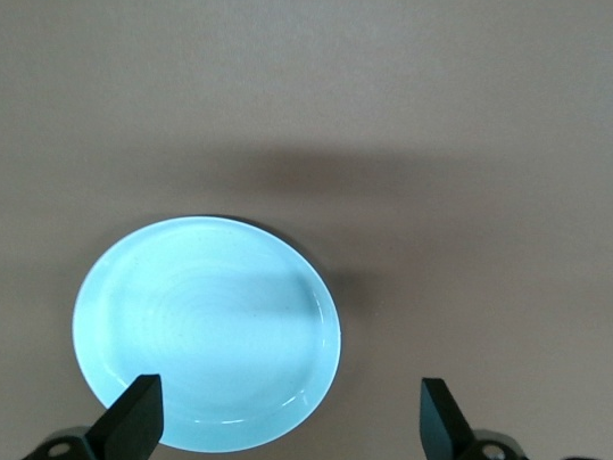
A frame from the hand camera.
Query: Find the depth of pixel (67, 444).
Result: 112 millimeters
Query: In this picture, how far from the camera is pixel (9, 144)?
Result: 293 millimeters
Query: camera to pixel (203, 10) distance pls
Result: 270 millimeters
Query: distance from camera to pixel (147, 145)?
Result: 292 millimeters
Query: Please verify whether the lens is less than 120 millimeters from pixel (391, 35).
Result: no
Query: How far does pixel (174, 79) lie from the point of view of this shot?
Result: 281 millimeters
